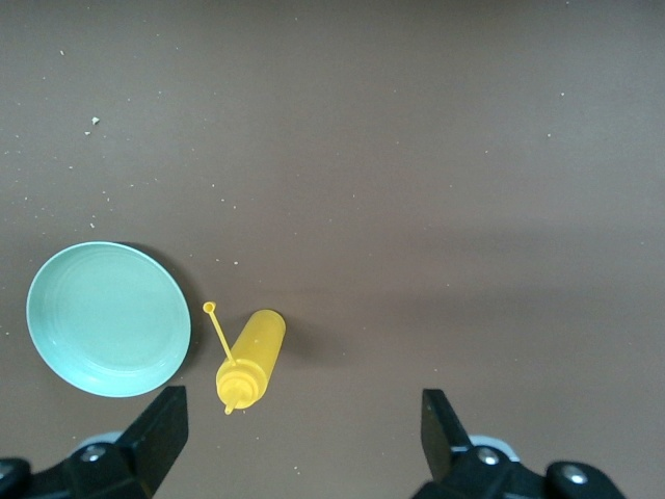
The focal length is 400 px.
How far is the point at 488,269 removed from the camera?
1.602 ft

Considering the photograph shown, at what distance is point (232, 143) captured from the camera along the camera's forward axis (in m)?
0.464

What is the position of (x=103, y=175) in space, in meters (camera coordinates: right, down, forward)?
(-0.275, -0.090, 0.473)

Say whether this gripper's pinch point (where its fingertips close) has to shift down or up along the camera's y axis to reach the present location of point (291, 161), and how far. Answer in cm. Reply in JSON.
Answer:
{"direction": "up", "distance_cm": 16.4}

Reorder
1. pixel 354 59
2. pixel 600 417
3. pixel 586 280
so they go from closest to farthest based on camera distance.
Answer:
pixel 354 59
pixel 586 280
pixel 600 417

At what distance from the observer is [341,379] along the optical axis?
0.519 metres

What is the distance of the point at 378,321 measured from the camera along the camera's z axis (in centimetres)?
50.2

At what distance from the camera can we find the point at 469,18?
435mm

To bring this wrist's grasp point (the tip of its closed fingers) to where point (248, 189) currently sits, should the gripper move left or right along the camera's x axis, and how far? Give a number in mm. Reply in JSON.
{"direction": "left", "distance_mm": 91}

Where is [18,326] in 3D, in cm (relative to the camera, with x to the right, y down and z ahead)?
(-40.8, 9.8, 51.3)

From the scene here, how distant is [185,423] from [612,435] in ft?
1.965

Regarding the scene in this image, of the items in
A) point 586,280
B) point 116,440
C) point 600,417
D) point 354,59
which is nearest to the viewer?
point 116,440

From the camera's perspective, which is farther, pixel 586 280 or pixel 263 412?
pixel 263 412

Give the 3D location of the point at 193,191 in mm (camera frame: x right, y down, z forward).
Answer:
(-167, -70, 475)

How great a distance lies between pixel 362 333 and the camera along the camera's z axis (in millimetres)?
505

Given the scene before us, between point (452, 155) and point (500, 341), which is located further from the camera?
point (500, 341)

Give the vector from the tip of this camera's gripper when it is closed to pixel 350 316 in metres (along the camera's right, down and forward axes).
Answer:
(0.030, 0.022, 0.338)

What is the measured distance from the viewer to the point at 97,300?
0.497m

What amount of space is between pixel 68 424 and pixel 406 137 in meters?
0.580

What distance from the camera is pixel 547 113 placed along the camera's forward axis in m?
0.453

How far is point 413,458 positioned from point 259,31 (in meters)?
0.566

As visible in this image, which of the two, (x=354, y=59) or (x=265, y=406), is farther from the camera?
(x=265, y=406)

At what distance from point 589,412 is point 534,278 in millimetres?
204

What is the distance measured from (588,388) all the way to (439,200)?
319mm

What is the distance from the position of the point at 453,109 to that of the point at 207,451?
0.540 metres

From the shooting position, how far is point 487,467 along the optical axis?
99 millimetres

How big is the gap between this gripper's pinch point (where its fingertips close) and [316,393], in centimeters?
38.2
